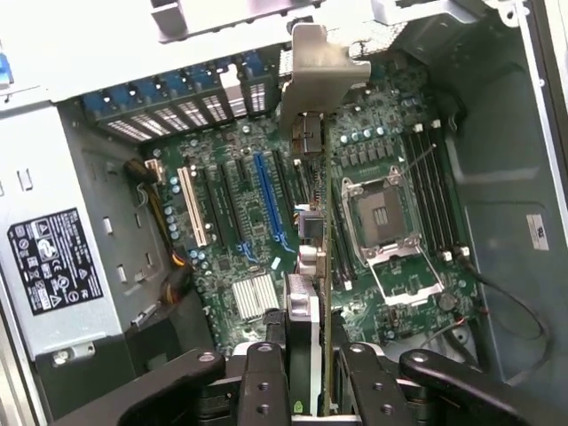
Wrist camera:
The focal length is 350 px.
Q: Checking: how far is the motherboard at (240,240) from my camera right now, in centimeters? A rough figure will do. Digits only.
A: 38
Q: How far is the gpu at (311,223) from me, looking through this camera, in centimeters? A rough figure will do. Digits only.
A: 14
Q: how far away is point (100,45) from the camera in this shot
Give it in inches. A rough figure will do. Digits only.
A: 15
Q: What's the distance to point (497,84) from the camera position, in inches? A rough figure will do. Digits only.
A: 12
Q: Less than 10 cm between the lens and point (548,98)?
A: Nope.
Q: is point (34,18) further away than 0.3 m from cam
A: Yep.
